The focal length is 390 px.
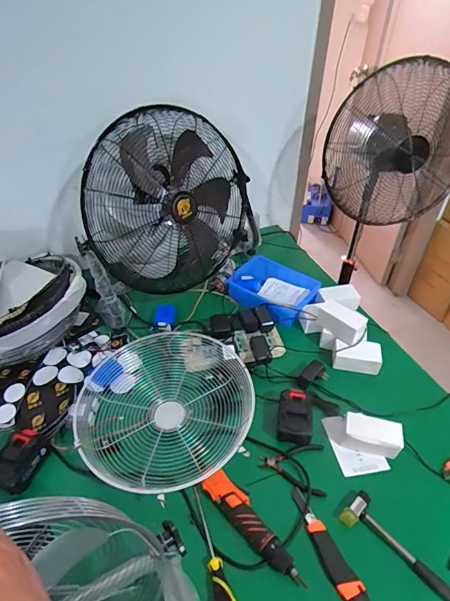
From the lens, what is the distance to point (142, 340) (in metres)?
1.009

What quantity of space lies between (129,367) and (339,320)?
559 millimetres

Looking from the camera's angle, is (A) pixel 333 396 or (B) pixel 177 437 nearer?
(B) pixel 177 437

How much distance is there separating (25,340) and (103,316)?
0.264 meters

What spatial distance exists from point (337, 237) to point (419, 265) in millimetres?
720

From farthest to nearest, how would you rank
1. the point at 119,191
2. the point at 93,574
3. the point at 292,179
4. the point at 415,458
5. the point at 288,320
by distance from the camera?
the point at 292,179, the point at 288,320, the point at 119,191, the point at 415,458, the point at 93,574

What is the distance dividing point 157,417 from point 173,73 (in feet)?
2.635

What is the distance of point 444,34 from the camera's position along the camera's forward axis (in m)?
1.788

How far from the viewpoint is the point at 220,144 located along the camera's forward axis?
115.0 cm

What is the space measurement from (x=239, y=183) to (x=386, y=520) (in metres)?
0.931

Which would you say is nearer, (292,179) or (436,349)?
(292,179)

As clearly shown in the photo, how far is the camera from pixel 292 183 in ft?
4.697

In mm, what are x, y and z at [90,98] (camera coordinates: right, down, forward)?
(-256, -383, 735)

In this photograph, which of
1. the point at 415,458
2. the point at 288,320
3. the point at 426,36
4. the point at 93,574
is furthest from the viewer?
the point at 426,36

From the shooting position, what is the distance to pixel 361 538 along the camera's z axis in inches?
28.23

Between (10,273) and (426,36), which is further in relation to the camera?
(426,36)

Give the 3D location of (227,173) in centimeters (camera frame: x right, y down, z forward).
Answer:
(0.7, -37.3, 114.0)

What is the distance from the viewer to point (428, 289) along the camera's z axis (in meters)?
2.051

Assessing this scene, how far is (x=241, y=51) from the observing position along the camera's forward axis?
1.064m

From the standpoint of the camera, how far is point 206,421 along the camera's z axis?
2.938 feet

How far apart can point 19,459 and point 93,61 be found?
2.491ft

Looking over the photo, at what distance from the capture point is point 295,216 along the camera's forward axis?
1.531m

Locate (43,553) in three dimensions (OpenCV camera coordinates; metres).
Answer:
(-0.193, 0.268, 0.410)
